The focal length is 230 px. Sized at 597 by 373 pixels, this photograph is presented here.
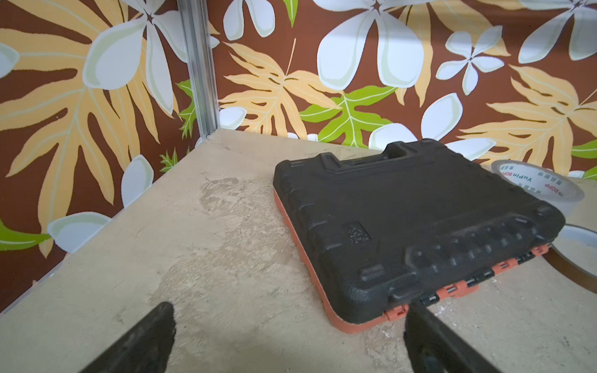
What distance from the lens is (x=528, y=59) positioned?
38.9cm

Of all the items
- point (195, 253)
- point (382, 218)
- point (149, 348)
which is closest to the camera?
point (149, 348)

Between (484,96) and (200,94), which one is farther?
(200,94)

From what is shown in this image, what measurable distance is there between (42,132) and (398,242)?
1.217 ft

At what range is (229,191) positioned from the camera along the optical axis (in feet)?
1.105

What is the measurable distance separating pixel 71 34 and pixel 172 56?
0.566ft

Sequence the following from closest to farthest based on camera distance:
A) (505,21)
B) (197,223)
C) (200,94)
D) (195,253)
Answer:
(195,253)
(197,223)
(505,21)
(200,94)

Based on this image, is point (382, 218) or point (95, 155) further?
point (95, 155)

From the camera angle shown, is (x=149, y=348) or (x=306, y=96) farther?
(x=306, y=96)

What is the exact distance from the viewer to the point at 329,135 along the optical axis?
0.518 meters

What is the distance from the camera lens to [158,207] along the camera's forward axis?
0.301 m

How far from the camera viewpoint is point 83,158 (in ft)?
0.933

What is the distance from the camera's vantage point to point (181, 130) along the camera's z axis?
46.6 cm

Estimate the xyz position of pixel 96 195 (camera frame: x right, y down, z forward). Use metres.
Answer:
(-0.274, 0.011, 0.309)

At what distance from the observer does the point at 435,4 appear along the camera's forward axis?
1.225 ft

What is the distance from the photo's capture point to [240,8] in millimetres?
422

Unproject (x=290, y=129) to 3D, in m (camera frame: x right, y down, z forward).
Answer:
(-0.019, -0.120, 0.527)

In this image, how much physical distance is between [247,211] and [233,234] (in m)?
0.040

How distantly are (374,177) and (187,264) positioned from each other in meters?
0.224

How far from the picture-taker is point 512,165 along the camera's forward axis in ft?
1.184

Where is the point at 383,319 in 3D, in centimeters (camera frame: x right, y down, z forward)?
(6.6, 9.6, 18.6)

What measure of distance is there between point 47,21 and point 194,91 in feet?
0.853

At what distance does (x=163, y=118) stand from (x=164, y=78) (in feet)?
0.207
